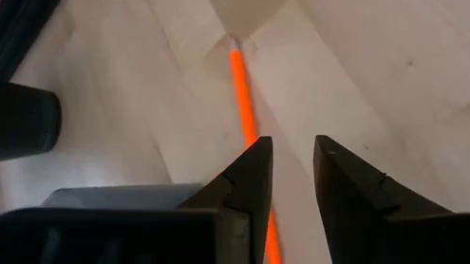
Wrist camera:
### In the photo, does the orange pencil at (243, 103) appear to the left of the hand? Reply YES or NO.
YES

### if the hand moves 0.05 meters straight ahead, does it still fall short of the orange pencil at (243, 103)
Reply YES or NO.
YES

